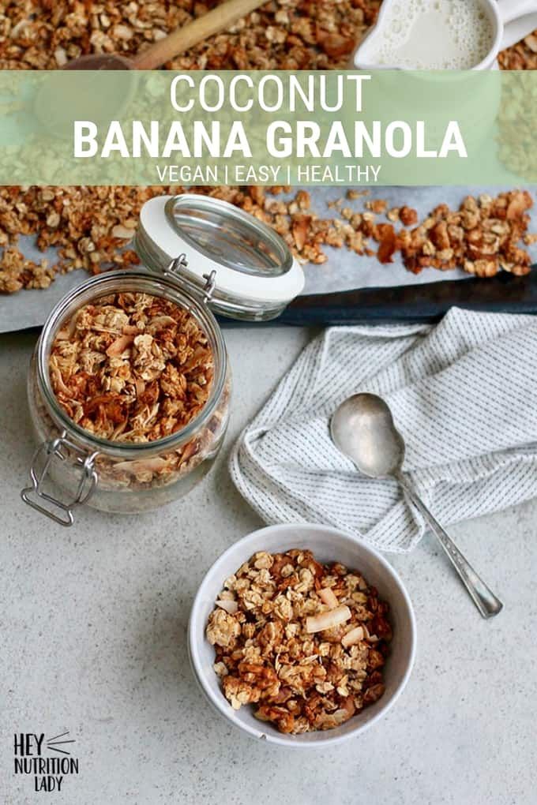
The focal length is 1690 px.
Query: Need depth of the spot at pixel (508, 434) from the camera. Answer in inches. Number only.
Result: 39.4
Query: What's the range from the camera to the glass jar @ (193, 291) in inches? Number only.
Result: 37.3
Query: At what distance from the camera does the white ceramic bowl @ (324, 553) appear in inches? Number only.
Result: 38.5
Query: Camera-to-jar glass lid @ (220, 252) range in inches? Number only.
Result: 39.5
